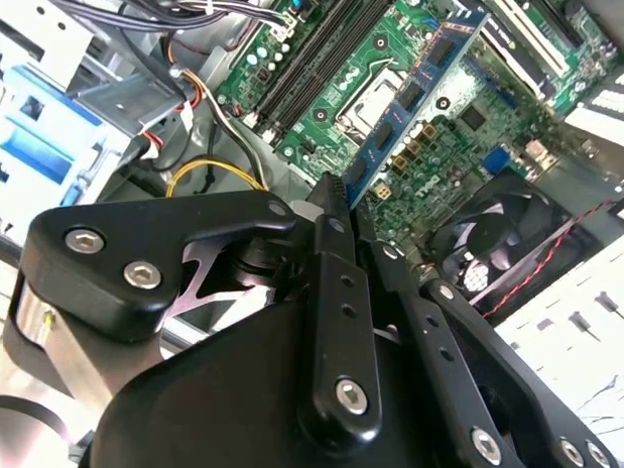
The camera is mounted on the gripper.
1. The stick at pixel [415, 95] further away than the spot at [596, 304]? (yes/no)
No.
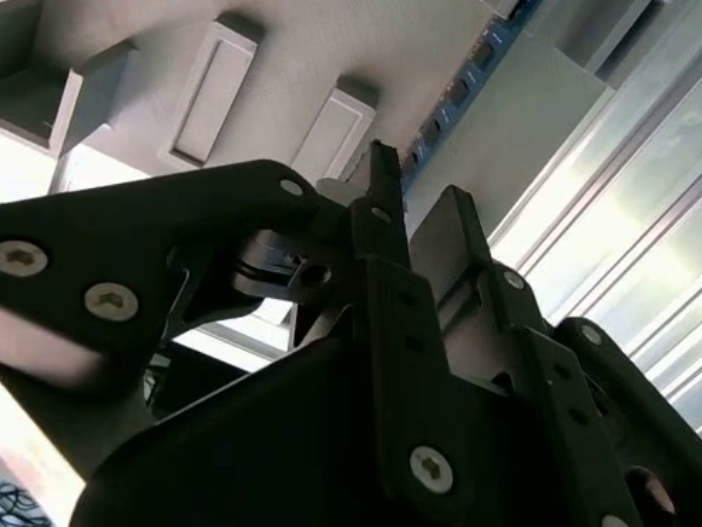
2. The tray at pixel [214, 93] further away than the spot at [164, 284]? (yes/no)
Yes.
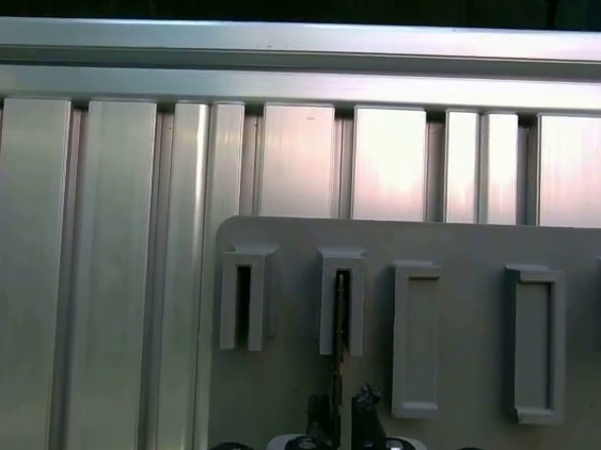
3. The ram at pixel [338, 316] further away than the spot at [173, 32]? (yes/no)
No.
